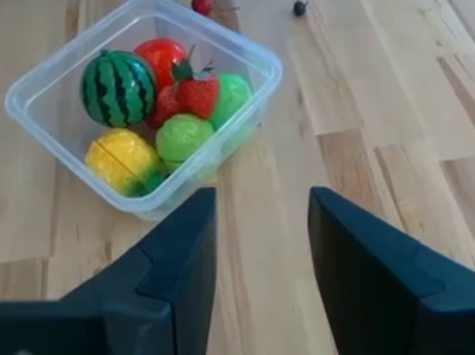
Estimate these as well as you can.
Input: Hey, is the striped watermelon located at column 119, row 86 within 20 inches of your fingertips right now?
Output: Yes.
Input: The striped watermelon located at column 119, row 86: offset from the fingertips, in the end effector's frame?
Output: Left: 3.8 inches, down: 1.7 inches, forward: 10.3 inches.
